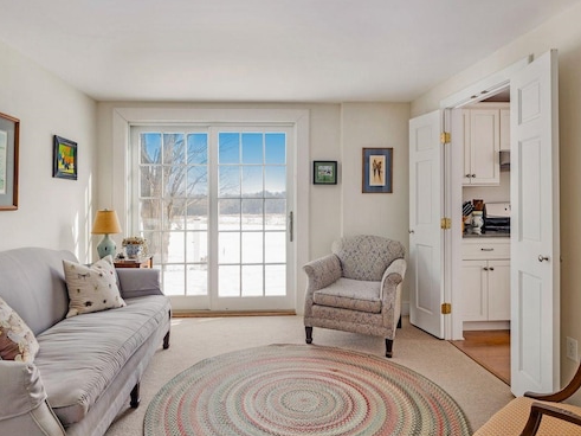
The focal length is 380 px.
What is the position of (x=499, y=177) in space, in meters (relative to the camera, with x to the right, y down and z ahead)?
(2.09, -0.40, 3.92)

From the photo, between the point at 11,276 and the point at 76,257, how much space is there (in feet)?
3.60

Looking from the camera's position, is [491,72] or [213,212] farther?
[213,212]

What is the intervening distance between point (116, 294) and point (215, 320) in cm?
143

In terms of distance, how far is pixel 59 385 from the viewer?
1.54m

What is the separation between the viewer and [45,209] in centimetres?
304

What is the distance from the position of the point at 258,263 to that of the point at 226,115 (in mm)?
1650

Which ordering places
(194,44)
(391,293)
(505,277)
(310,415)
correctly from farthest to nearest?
(505,277) > (391,293) > (194,44) > (310,415)

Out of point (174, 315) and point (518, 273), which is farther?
point (174, 315)

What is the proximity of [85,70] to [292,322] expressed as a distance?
2.96 meters

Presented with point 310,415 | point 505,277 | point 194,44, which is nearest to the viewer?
point 310,415

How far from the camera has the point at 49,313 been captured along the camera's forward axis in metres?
2.37

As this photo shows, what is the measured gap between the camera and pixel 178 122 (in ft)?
13.5

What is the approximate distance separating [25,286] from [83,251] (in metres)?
1.53

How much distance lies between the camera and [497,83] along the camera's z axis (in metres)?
2.80

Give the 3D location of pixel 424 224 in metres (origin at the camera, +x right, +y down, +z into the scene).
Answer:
(1.26, 0.06, 3.69)

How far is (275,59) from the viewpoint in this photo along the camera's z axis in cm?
290

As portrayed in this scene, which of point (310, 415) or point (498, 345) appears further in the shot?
point (498, 345)

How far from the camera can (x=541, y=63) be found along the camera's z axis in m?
2.22

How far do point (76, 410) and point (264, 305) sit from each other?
114 inches

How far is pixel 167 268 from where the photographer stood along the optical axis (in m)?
4.20

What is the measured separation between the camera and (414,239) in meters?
3.85

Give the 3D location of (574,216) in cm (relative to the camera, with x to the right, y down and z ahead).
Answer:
(158, -1, 220)
